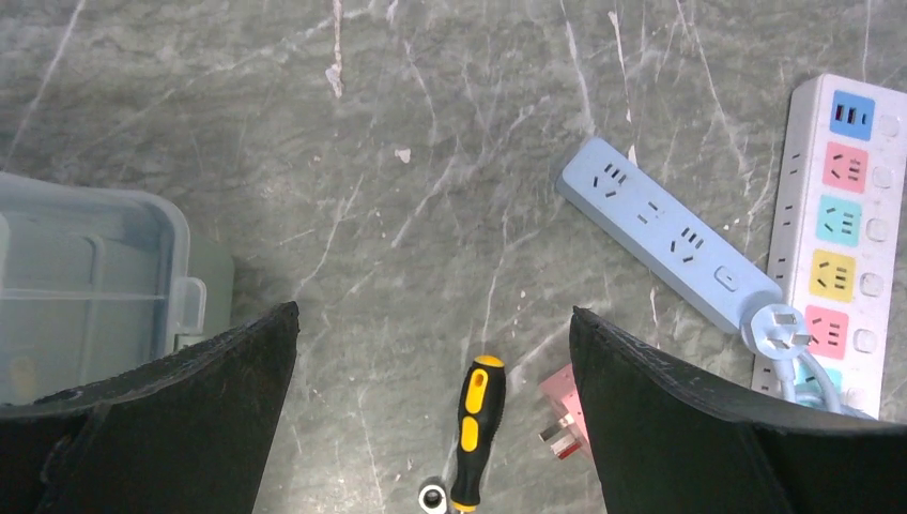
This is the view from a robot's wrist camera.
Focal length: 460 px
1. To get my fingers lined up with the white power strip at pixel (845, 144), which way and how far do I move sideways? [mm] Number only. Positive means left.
-302
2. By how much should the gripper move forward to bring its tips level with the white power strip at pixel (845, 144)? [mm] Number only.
209
